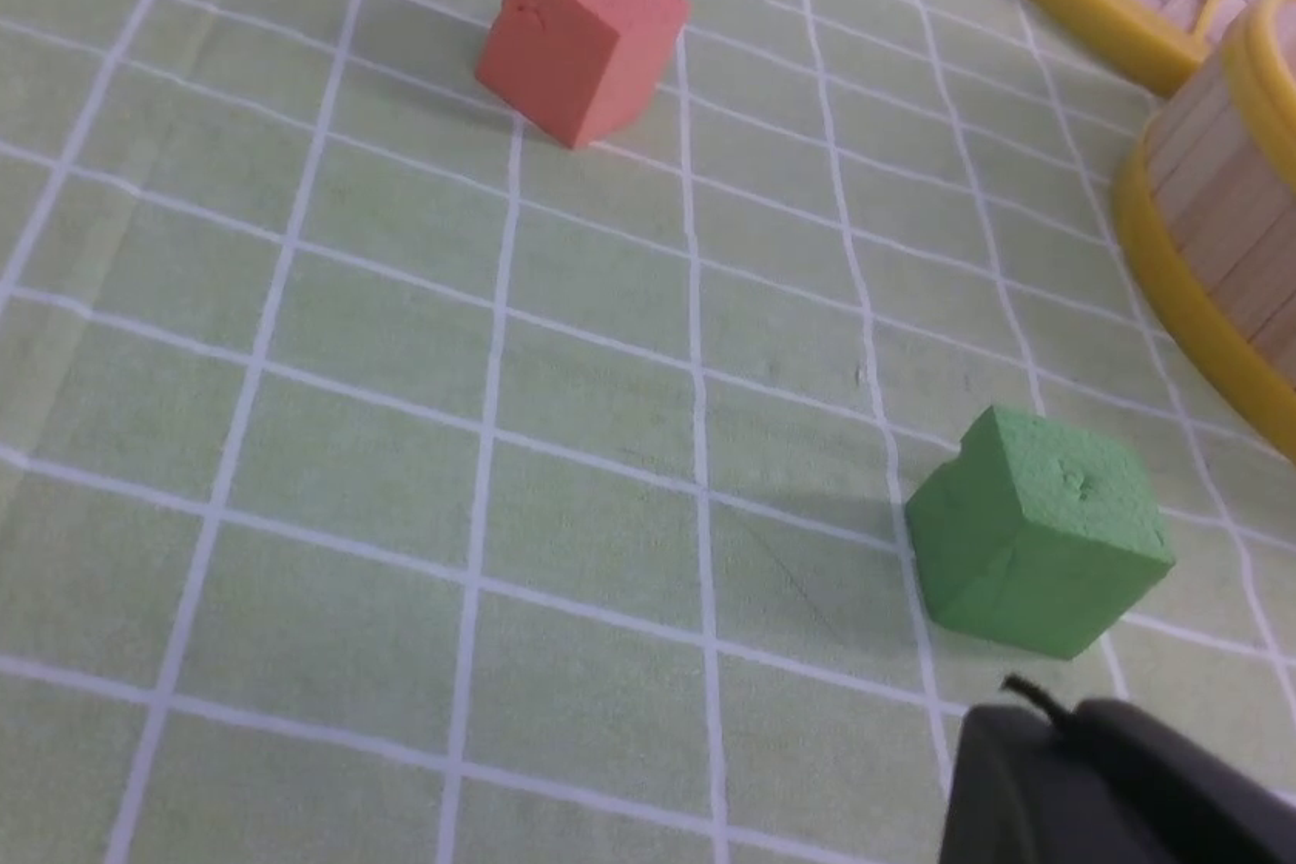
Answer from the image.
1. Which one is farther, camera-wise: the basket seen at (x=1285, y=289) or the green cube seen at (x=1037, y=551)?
the basket
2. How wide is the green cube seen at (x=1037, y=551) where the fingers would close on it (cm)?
4.6 cm
